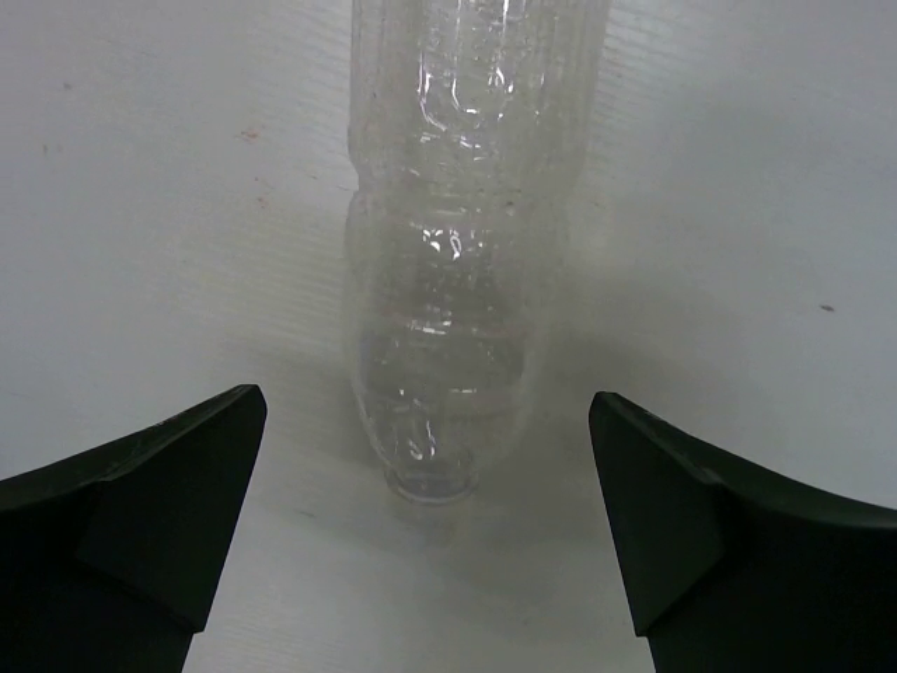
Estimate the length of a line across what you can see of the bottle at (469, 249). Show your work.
True size ≈ 7.5 cm
Opposite edges: (347, 246), (562, 253)
Size in pixels = √((562 - 347)² + (253 - 246)²) = 215 px
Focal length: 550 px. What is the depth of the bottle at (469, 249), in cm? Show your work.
Depth = focal length · true size / size in pixels = 550 · 7.5 / 215 = 19.2 cm
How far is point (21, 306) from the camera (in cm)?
21.5
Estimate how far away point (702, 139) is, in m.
0.172
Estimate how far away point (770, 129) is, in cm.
16.9
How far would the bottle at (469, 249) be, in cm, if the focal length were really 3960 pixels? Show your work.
Depth = focal length · true size / size in pixels = 3960 · 7.5 / 215 = 138.1 cm
